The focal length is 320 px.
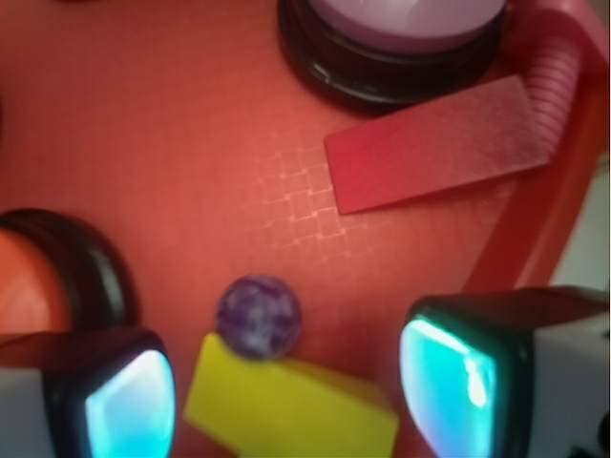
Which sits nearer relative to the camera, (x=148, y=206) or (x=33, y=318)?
(x=33, y=318)

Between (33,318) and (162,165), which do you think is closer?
(33,318)

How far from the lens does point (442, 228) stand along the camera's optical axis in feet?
0.384

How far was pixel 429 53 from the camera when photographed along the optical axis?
0.335ft

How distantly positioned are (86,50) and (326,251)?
0.145m

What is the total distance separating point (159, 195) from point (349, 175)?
7.5 centimetres

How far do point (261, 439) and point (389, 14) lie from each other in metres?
0.140

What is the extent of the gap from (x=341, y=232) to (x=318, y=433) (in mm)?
66

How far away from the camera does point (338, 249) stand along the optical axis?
0.117 meters

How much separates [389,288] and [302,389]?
0.048m

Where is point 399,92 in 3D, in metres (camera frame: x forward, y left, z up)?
(0.114, -0.040, 0.052)

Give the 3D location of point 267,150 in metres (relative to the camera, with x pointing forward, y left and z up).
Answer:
(0.127, 0.009, 0.034)

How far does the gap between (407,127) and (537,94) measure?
47 millimetres

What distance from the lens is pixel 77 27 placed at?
14.0cm

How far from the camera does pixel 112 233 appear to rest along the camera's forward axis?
12.2 cm

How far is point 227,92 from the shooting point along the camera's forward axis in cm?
13.3

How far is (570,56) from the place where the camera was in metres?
0.097

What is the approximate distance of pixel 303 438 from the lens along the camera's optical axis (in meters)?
0.090

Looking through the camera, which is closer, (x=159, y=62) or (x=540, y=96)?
(x=540, y=96)

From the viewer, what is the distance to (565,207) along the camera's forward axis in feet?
0.321

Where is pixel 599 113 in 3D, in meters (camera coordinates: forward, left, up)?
(0.101, -0.113, 0.044)
